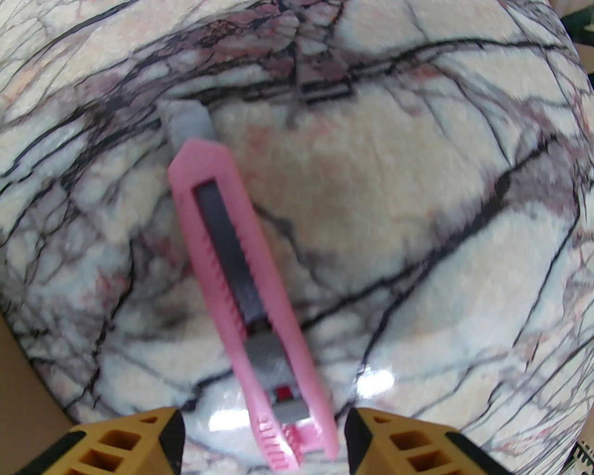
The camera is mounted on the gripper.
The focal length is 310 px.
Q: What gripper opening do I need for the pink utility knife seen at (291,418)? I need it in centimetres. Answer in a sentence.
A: The real-world width of the pink utility knife seen at (291,418) is close to 2.7 cm.
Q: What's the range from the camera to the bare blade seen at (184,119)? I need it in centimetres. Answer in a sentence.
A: The bare blade seen at (184,119) has a depth from the camera of 11.0 cm.
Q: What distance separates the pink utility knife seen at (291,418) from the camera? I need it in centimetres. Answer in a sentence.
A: The estimated depth of the pink utility knife seen at (291,418) from the camera is 10.8 cm.
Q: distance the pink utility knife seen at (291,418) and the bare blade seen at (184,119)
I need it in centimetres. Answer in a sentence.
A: The vector from the pink utility knife seen at (291,418) to the bare blade seen at (184,119) has a length of 12.3 cm.
